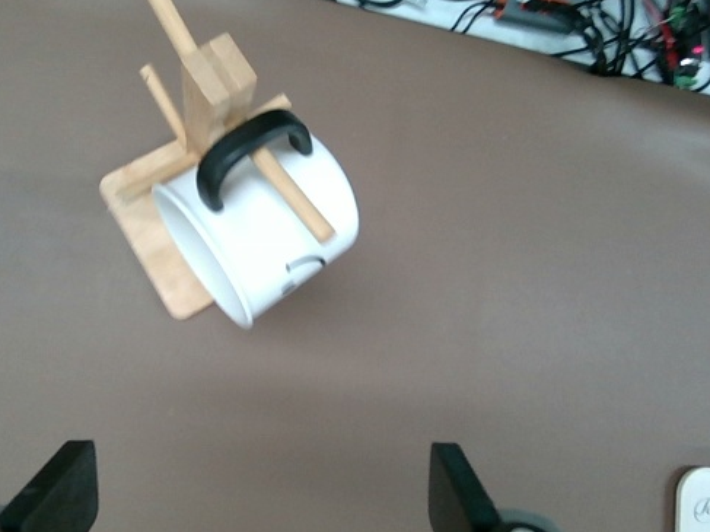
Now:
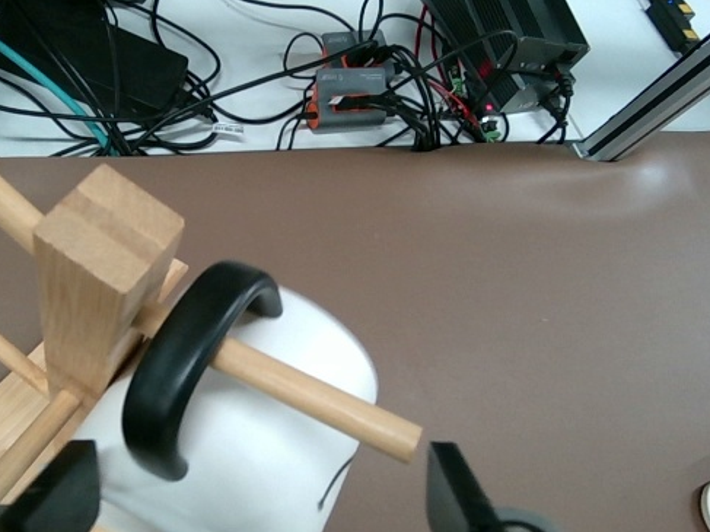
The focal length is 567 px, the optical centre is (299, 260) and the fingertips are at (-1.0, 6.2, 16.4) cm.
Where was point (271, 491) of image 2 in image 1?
[266, 243]
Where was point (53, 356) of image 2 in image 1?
[186, 127]
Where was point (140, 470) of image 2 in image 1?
[199, 198]
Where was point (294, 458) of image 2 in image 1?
[285, 232]
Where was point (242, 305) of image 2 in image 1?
[277, 135]
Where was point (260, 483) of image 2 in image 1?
[261, 235]
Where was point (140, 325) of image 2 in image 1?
[226, 126]
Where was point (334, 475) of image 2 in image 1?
[307, 254]
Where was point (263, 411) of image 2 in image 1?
[275, 199]
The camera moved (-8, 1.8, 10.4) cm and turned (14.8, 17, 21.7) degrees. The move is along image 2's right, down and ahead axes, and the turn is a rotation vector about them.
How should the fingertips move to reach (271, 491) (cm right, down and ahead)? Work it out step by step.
Same point in image 1: (266, 243)
Lens distortion: small
Without the rotation = (266, 243) rotated by (-14.8, -17, -21.7) degrees = (114, 442)
Disparity in x = 114 - 271 = -157 px
Pixels from centre = 114 - 299 = -185 px
Depth = (focal length * move right - pixels from centre * move ahead) / disparity = (567 * (-8) - (-185) * 10.4) / (-157) = (-4536 - (-1924)) / (-157) = -2612 / (-157) = 16.6 cm
Right of the camera = (x - centre x) * depth / focal length = (271 - 299) * 16.6 / 567 = -0.8 cm
Down from the camera = (y - centre y) * depth / focal length = (491 - 260) * 16.6 / 567 = 6.8 cm
From the fingertips = (right, down, depth) - fingertips = (-0.8, 6.8, 16.6) - (-1.0, 6.2, 16.4) = (0.2, 0.6, 0.2) cm
Would the fingertips close on that exact spot? yes
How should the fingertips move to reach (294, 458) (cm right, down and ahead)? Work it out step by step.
Same point in image 1: (285, 232)
Lens distortion: small
Without the rotation = (285, 232) rotated by (-14.8, -17, -21.7) degrees = (130, 422)
Disparity in x = 130 - 294 = -164 px
Pixels from centre = 130 - 299 = -169 px
Depth = (focal length * move right - pixels from centre * move ahead) / disparity = (567 * (-8) - (-169) * 10.4) / (-164) = (-4536 - (-1757.6)) / (-164) = -2778.4 / (-164) = 16.9 cm
Right of the camera = (x - centre x) * depth / focal length = (294 - 299) * 16.9 / 567 = -0.1 cm
Down from the camera = (y - centre y) * depth / focal length = (458 - 260) * 16.9 / 567 = 5.9 cm
From the fingertips = (right, down, depth) - fingertips = (-0.1, 5.9, 16.9) - (-1.0, 6.2, 16.4) = (0.9, -0.3, 0.5) cm
Would the fingertips close on that exact spot? maybe
